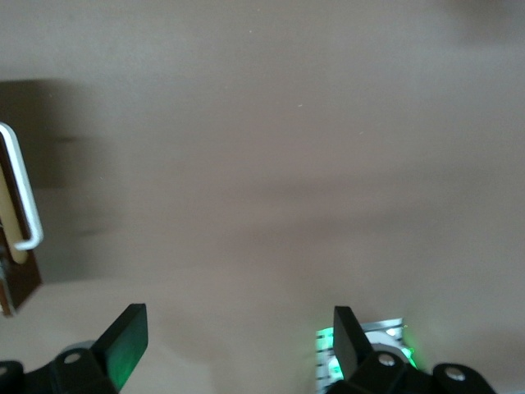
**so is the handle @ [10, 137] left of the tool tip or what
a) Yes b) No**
a

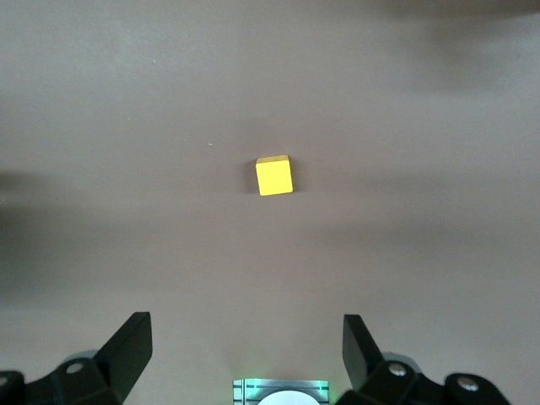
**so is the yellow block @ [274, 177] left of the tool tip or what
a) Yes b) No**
b

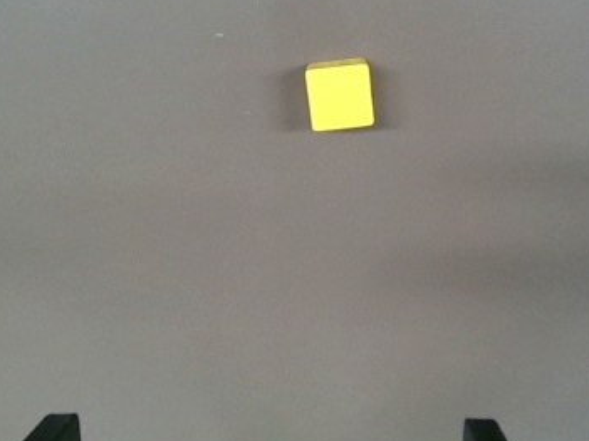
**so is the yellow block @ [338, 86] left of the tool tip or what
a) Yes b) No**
b

